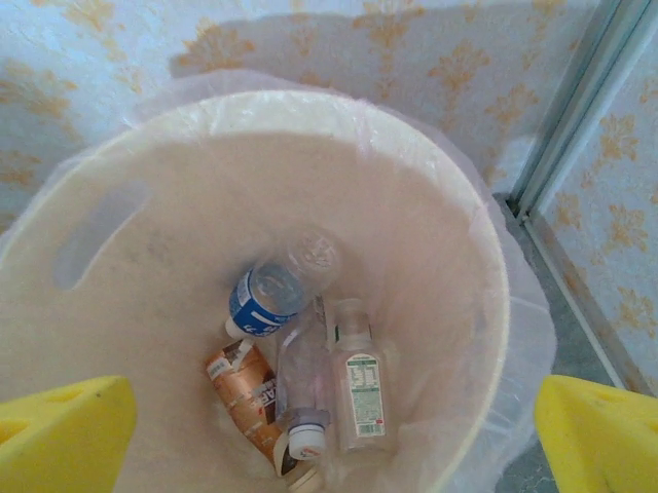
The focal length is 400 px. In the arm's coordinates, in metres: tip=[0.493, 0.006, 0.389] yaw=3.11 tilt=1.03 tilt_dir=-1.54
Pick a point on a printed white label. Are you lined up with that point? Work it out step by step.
Printed white label: pixel (364, 379)
Spot straight below the gripper: (369, 472)
Offset right in the image: about -0.001 m
Offset up in the image: about 0.079 m
Image right, in the arm's axes = (cos(yaw), sin(yaw)) = (cos(3.11), sin(3.11)) = (-1.000, 0.032)
Image up, in the arm's axes = (-sin(yaw), cos(yaw)) = (-0.032, -1.000)
Move = offset right * image right + offset up * image up = -0.001 * (-1.000, 0.032) + 0.079 * (-0.032, -1.000) = (-0.002, -0.079) m
New position = tip + move = (0.493, 0.006) + (-0.002, -0.079) = (0.491, -0.073) m
Length of the move = sqrt((-0.002)^2 + (-0.079)^2) = 0.079 m
Lined up (within 0.02 m)? 0.079 >= 0.02, so no
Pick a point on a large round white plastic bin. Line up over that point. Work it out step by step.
Large round white plastic bin: pixel (197, 187)
Spot straight below the gripper: (369, 472)
Offset right in the image: about -0.119 m
Offset up in the image: about 0.183 m
Image right, in the arm's axes = (cos(yaw), sin(yaw)) = (cos(3.11), sin(3.11)) = (-1.000, 0.032)
Image up, in the arm's axes = (-sin(yaw), cos(yaw)) = (-0.032, -1.000)
Move = offset right * image right + offset up * image up = -0.119 * (-1.000, 0.032) + 0.183 * (-0.032, -1.000) = (0.113, -0.187) m
New position = tip + move = (0.493, 0.006) + (0.113, -0.187) = (0.606, -0.181) m
Length of the move = sqrt(0.113^2 + (-0.187)^2) = 0.218 m
Already lined up (within 0.02 m)? 0.218 >= 0.02, so no
